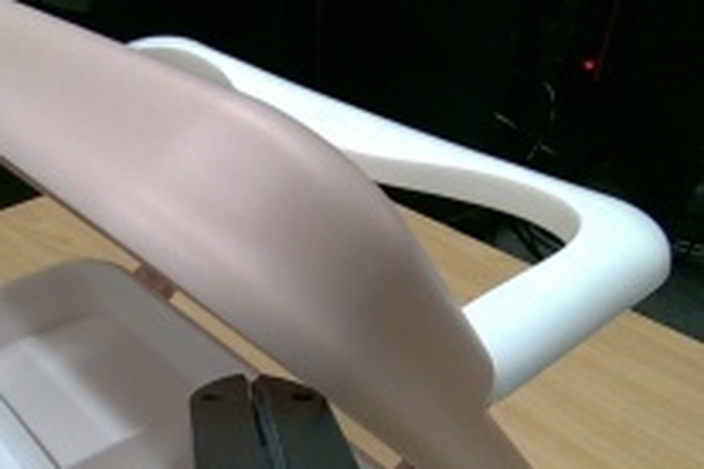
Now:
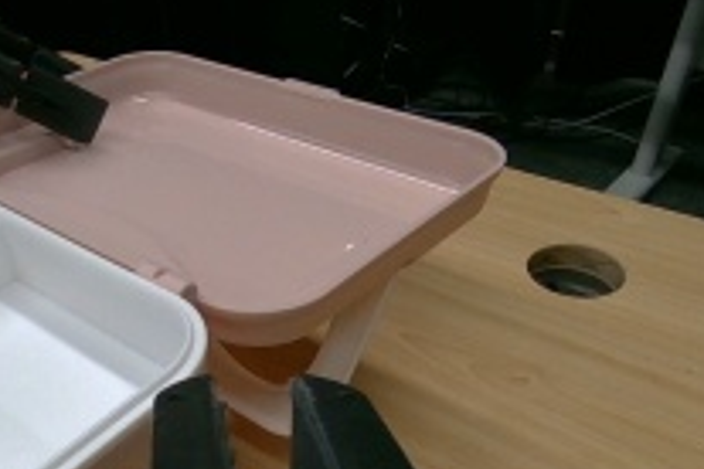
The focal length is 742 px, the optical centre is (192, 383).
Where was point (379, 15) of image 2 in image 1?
[531, 116]
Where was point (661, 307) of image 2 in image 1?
out of view
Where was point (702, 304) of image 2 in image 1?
out of view
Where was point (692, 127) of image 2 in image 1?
out of view
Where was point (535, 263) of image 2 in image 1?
out of view
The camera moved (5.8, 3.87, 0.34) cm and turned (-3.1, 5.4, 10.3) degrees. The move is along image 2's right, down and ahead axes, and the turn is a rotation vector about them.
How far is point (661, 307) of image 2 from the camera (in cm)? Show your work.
In image 1: out of view, so can't triangulate
Depth ≈ 37.8 cm
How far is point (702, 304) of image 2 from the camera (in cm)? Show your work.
In image 1: out of view, so can't triangulate
Depth ≈ 37.7 cm
